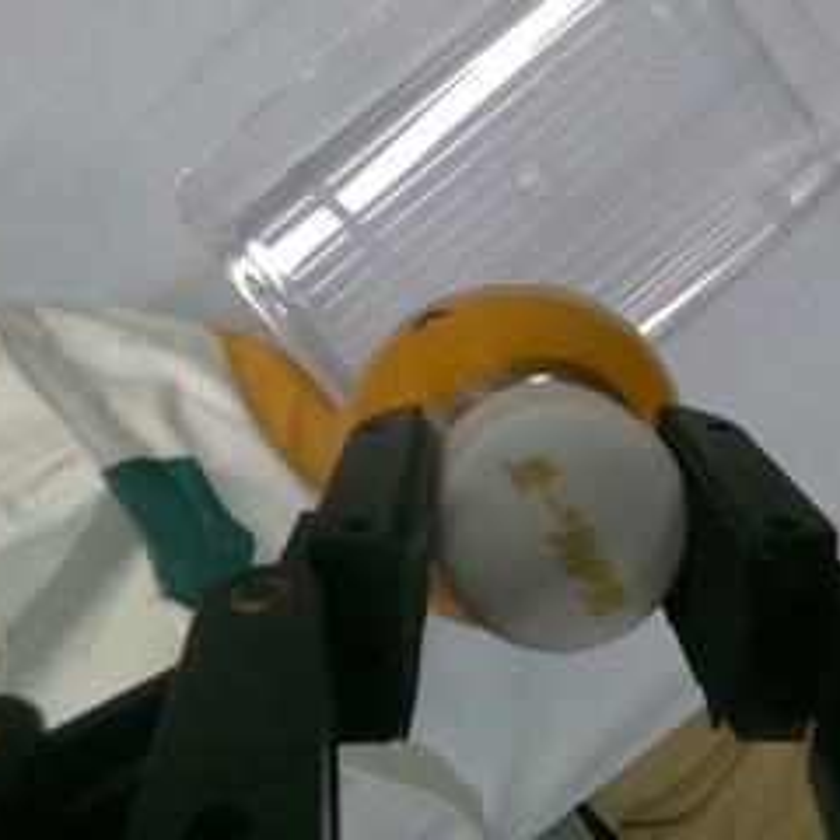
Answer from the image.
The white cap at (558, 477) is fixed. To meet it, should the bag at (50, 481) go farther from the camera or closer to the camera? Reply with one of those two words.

Closer

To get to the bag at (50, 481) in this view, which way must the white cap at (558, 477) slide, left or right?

Left

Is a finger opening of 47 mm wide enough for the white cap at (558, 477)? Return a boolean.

True

